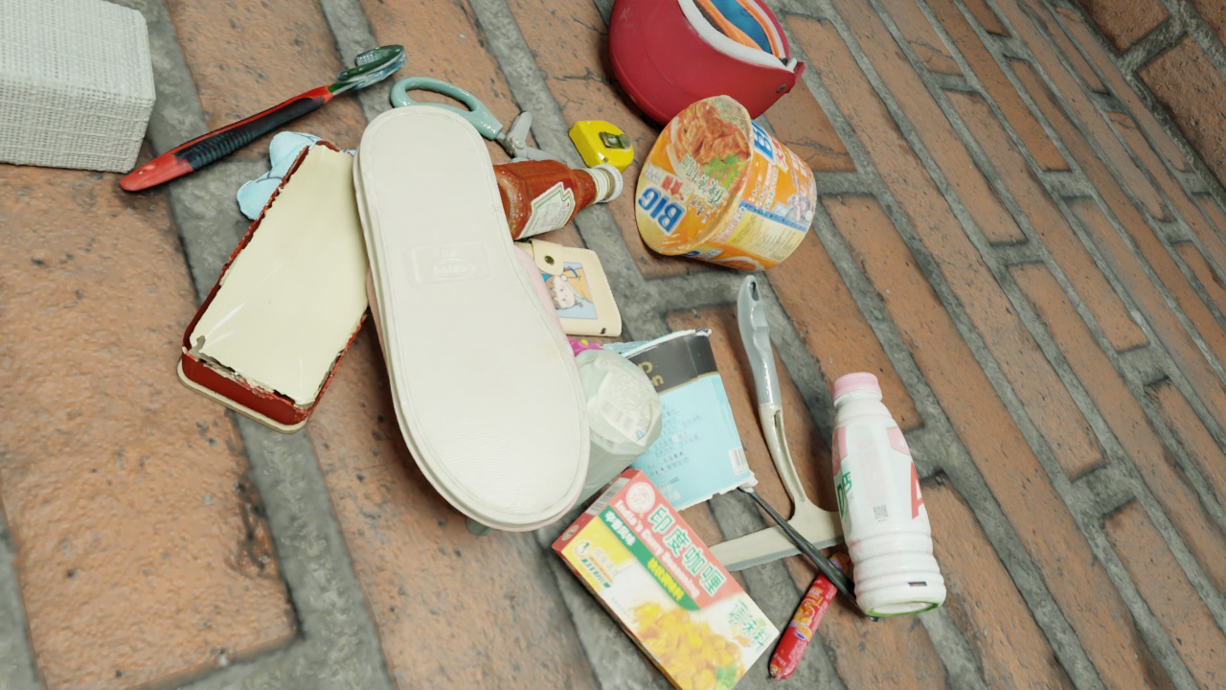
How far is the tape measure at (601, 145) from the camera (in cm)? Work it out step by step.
Opposite edges: (571, 141), (631, 141)
Actual size ~ 5.8 cm
Size in the image = 631 - 571 = 60 px
Focal length ~ 880 px
Distance from the camera = focal length * actual size / size in the image = 880 * 5.8 / 60 = 85.1 cm
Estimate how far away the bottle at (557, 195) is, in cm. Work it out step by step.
Opposite edges: (502, 205), (621, 175)
Actual size ~ 10.1 cm
Size in the image = sqrt((621 - 502)**2 + (205 - 175)**2) = 123 px
Distance from the camera = focal length * actual size / size in the image = 880 * 10.1 / 123 = 72.3 cm
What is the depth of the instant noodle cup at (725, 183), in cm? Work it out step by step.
Opposite edges: (635, 186), (816, 186)
Actual size ~ 17.0 cm
Size in the image = 816 - 635 = 181 px
Distance from the camera = focal length * actual size / size in the image = 880 * 17.0 / 181 = 82.7 cm
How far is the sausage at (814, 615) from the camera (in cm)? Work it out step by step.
Opposite edges: (843, 552), (774, 679)
Actual size ~ 11.5 cm
Size in the image = sqrt((843 - 774)**2 + (679 - 552)**2) = 145 px
Distance from the camera = focal length * actual size / size in the image = 880 * 11.5 / 145 = 69.8 cm
